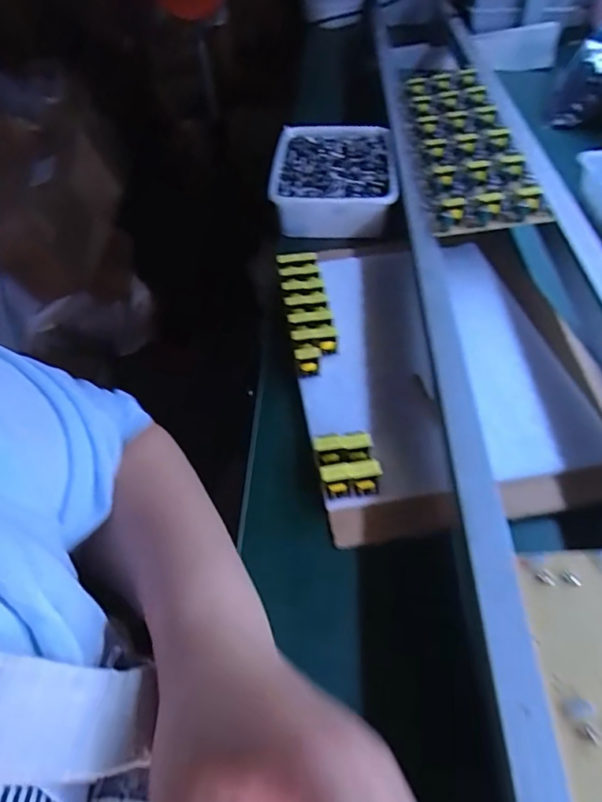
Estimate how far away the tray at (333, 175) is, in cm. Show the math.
Edges: (268, 182), (398, 182)
Actual size ≈ 16.2 cm
Size in the image = 398 - 268 = 130 px
Focal length ≈ 500 px
Distance from the camera = focal length × actual size / size in the image = 500 × 16.2 / 130 = 62.3 cm
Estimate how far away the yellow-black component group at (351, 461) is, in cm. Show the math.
Edges: (317, 465), (380, 465)
Actual size ≈ 4.6 cm
Size in the image = 380 - 317 = 63 px
Distance from the camera = focal length × actual size / size in the image = 500 × 4.6 / 63 = 36.5 cm
